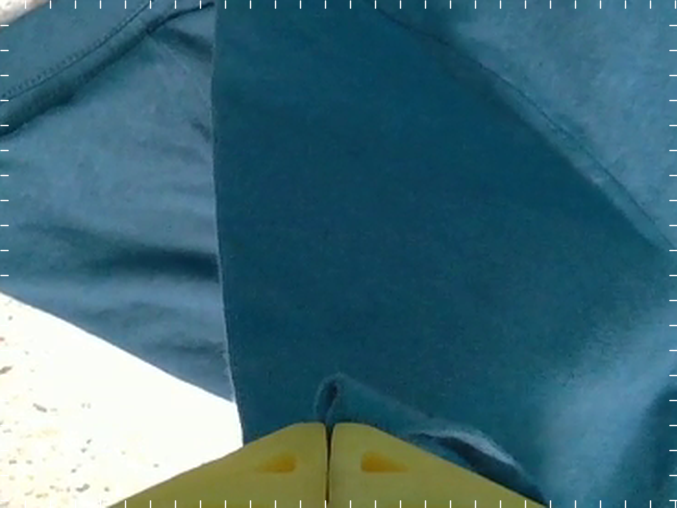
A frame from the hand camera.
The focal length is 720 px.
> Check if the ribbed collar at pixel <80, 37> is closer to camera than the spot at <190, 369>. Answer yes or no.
Yes.
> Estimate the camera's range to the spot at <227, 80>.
22 centimeters.
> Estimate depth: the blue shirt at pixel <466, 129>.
24 centimeters.
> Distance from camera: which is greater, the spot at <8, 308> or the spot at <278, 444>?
The spot at <8, 308>.
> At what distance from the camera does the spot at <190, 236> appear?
24 centimeters.
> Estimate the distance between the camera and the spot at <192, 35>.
22 centimeters.
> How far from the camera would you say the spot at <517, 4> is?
24 centimeters.
